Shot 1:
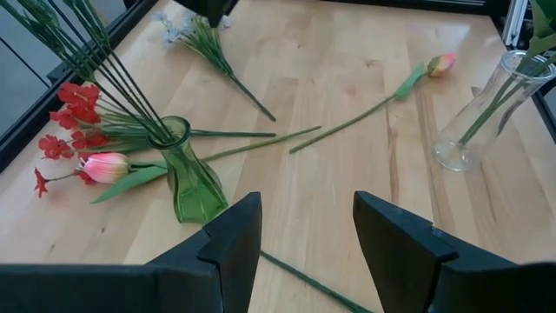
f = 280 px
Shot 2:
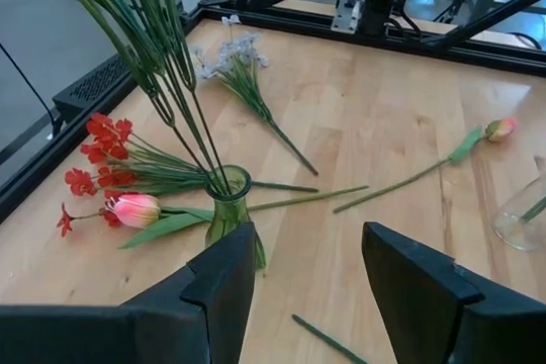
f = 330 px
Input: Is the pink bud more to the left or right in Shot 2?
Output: left
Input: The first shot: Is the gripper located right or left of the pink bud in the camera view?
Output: right
